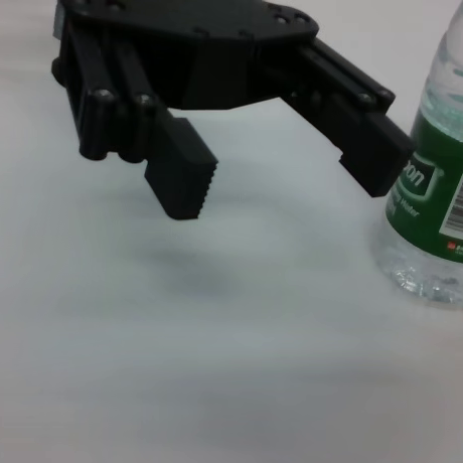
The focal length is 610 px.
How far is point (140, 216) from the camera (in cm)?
31.5
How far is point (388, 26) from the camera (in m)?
0.567
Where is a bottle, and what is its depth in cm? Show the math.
Location: (453, 191)
Edges: (446, 30), (446, 302)
Size in the image = 302 - 30 = 272 px
Real size ~ 11.8 cm
Depth = focal length * real size / size in the image = 610 * 11.8 / 272 = 26.5 cm
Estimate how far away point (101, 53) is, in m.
0.171
